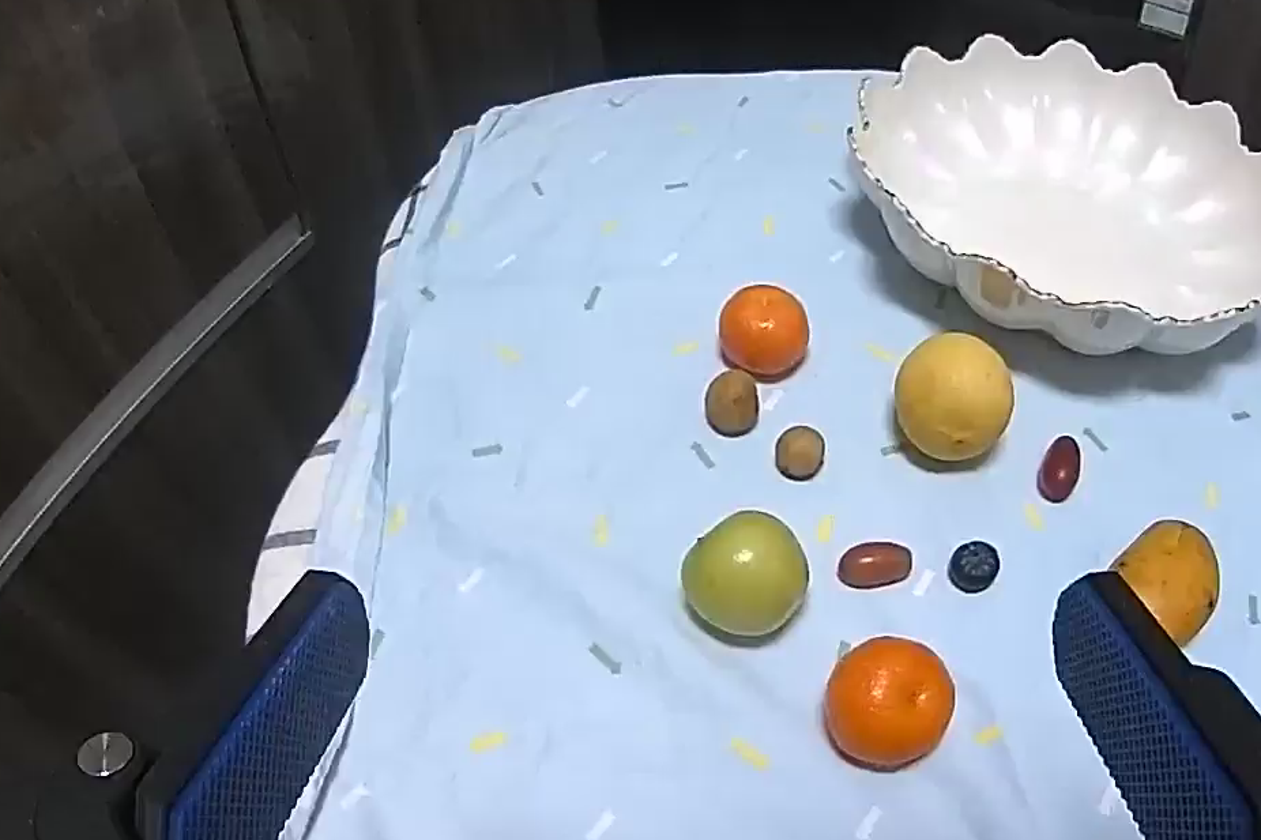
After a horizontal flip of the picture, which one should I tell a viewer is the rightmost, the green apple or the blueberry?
the green apple
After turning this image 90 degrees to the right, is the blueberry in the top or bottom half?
bottom
